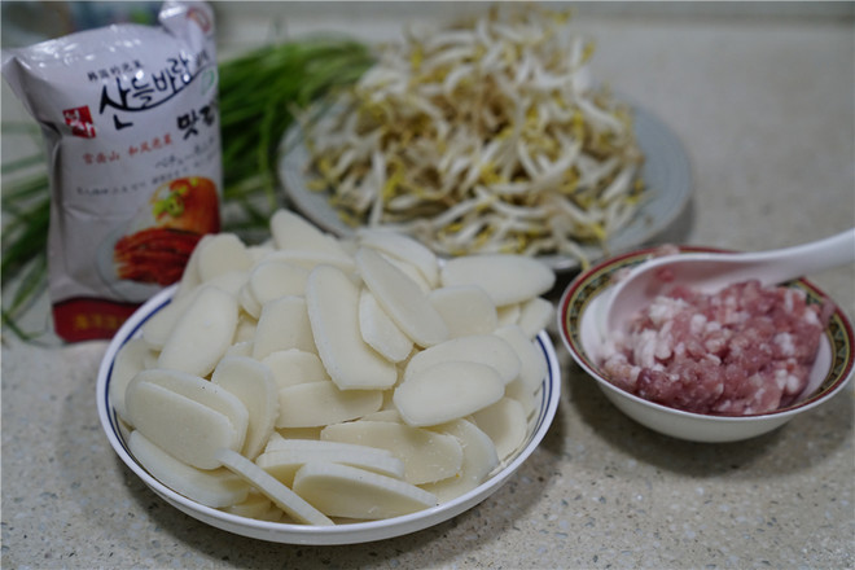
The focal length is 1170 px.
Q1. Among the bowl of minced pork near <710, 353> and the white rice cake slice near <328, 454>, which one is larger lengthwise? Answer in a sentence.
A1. I think the bowl of minced pork.

